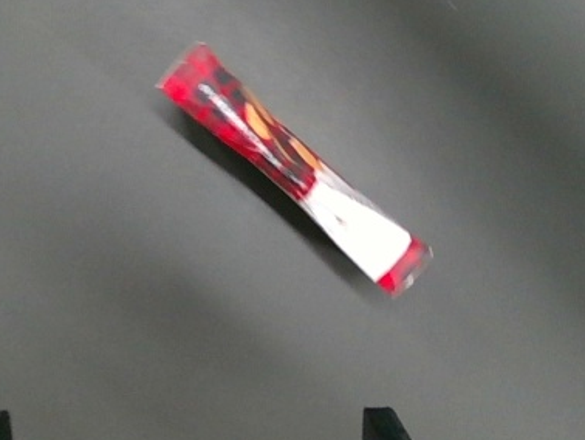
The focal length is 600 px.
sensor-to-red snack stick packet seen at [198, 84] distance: 39cm
